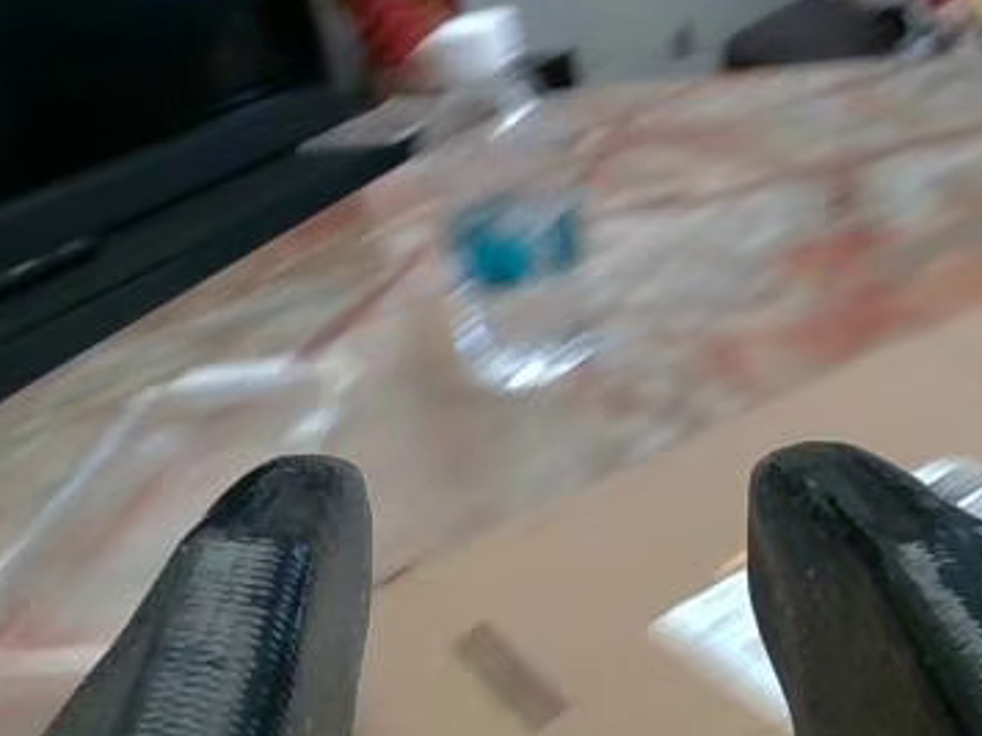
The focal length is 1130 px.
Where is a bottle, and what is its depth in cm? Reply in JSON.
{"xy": [517, 213], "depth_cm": 40.9}
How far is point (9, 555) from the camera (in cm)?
40.0
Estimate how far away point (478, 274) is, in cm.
41.9
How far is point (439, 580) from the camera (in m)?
0.299
